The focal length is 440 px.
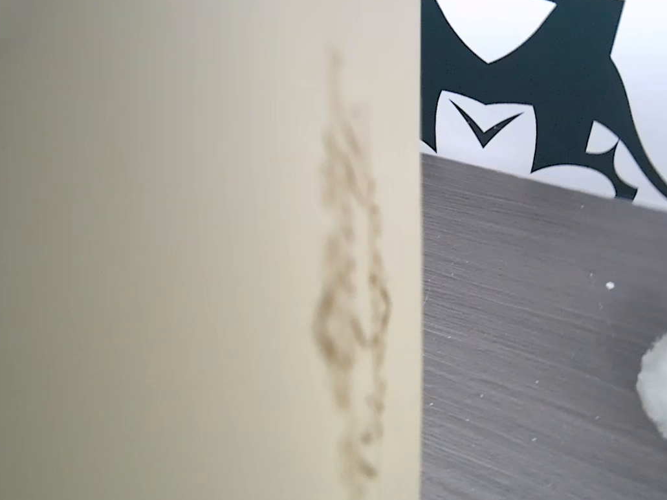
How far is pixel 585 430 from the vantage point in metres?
0.308

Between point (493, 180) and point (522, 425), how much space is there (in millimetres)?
277

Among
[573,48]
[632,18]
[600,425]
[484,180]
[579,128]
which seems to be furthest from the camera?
[484,180]

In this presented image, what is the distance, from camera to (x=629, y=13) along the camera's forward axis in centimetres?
34.7

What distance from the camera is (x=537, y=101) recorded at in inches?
17.43

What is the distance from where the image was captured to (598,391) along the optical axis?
1.056 ft

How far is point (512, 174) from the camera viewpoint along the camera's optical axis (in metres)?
0.512

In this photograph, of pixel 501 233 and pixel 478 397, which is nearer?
pixel 478 397

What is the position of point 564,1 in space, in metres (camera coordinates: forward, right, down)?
(0.373, 0.209, -0.209)

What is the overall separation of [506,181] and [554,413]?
264 mm

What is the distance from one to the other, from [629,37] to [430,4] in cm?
19.4

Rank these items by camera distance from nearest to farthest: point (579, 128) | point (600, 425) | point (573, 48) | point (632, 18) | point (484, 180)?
point (600, 425), point (632, 18), point (573, 48), point (579, 128), point (484, 180)

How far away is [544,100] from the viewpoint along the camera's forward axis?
0.438m

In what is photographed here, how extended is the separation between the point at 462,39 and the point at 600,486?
1.353 feet

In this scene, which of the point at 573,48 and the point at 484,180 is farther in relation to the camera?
the point at 484,180

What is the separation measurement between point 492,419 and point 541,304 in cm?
11.8

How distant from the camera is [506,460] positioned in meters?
0.315

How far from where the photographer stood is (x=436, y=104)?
20.44 inches

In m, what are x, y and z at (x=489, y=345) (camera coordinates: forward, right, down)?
(0.376, 0.144, 0.083)

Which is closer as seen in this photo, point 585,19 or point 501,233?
point 585,19

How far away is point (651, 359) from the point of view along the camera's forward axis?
252mm

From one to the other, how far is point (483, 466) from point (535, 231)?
0.237m

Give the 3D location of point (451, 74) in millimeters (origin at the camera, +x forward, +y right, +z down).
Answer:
(484, 135, -183)
